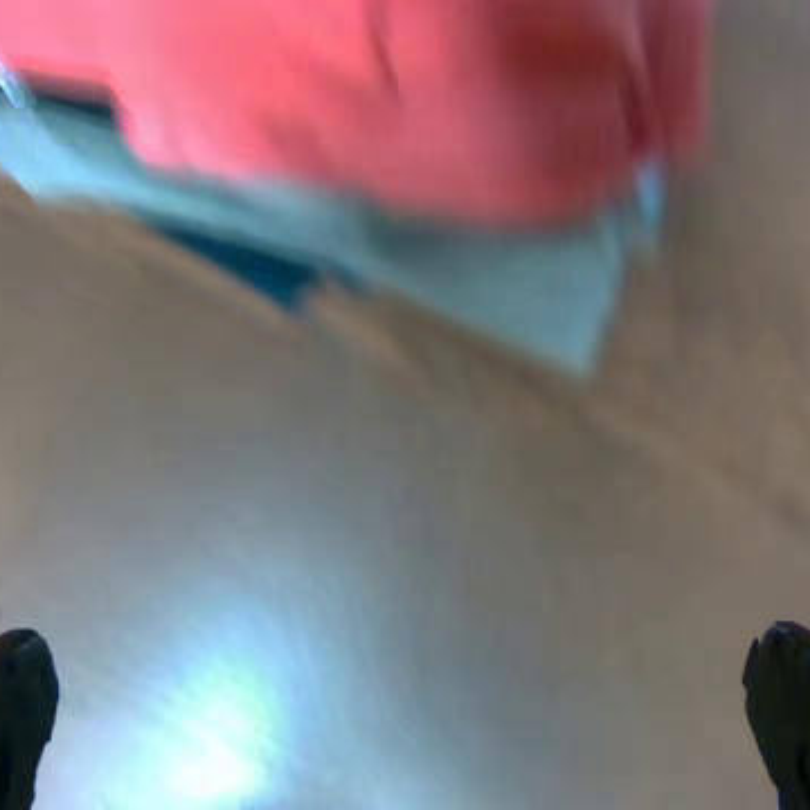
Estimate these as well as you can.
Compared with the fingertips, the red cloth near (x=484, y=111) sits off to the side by 2.4 centimeters to the right.
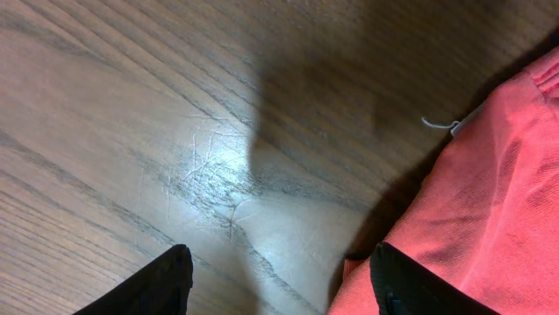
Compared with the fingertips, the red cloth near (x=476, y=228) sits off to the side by 9.5 centimeters to the right.
